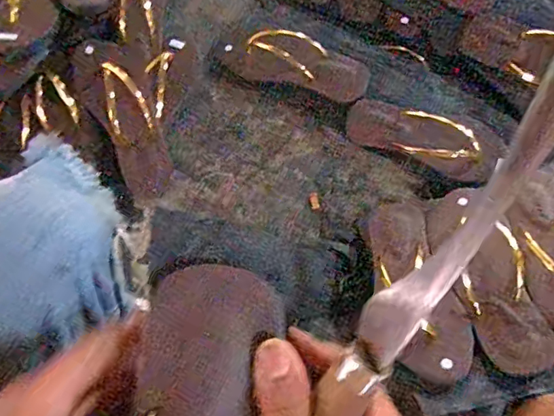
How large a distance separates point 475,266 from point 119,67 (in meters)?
0.58

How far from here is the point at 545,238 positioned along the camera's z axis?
593 millimetres

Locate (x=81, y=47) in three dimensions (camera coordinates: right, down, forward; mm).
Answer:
(-305, -249, 774)

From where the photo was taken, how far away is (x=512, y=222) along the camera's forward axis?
2.012ft

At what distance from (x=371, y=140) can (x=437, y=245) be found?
20.8cm

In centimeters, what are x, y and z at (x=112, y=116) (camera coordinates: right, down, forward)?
(-24.5, -13.6, 73.9)

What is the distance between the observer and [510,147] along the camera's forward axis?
0.69m

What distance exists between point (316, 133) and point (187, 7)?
0.32m

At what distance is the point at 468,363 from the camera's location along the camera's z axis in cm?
54.9

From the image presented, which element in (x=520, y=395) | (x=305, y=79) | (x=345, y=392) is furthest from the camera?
(x=305, y=79)

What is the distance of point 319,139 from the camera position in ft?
2.54

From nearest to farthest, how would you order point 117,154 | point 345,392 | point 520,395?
point 345,392, point 520,395, point 117,154

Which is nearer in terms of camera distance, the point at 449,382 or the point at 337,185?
the point at 449,382

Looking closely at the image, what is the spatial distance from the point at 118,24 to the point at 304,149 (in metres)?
0.36

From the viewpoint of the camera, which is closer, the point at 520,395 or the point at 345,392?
the point at 345,392

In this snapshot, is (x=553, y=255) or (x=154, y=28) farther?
(x=154, y=28)

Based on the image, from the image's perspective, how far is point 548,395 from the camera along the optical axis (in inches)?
20.07

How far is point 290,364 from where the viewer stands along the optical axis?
0.24 m

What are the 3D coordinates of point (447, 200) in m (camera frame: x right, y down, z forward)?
(0.231, -0.010, 0.676)

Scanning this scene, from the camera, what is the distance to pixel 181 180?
0.74 m

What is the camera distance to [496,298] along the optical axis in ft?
1.88

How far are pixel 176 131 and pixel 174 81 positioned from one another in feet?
0.29

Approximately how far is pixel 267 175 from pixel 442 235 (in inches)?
10.63
